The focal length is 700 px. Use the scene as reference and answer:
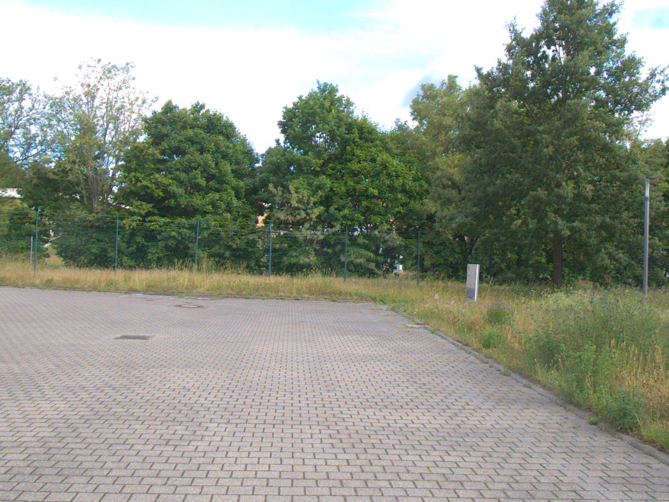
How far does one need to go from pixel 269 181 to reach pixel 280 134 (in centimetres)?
349

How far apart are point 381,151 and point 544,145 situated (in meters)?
18.7

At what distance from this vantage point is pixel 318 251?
41.5 metres

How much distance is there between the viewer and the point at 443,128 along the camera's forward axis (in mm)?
41679

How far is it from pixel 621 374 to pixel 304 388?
345 centimetres

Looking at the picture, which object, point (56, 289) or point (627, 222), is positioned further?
point (627, 222)

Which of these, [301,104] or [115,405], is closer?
[115,405]

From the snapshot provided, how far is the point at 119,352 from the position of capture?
10780 mm

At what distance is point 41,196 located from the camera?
138ft

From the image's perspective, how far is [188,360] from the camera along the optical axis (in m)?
10.2

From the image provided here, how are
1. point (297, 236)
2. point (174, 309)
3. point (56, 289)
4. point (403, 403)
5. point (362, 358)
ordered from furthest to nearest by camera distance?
1. point (297, 236)
2. point (56, 289)
3. point (174, 309)
4. point (362, 358)
5. point (403, 403)

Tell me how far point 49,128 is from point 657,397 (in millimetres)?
39383

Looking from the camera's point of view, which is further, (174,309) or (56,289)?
(56,289)

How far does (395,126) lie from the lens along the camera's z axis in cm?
4274

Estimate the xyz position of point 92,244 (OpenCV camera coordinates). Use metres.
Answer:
(-13.81, -0.33, 40.24)

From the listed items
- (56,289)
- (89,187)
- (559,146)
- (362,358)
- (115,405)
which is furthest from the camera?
(89,187)

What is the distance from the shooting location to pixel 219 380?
27.8 ft

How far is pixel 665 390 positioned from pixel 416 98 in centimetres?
3676

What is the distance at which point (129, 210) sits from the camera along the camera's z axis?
40.4 m

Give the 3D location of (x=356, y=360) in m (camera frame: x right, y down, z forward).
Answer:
(0.32, 1.55, 10.39)

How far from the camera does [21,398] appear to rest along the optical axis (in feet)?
23.2

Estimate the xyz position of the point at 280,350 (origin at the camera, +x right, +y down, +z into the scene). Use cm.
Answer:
(-89, 155, 1152)

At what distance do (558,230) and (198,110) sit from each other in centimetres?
2681
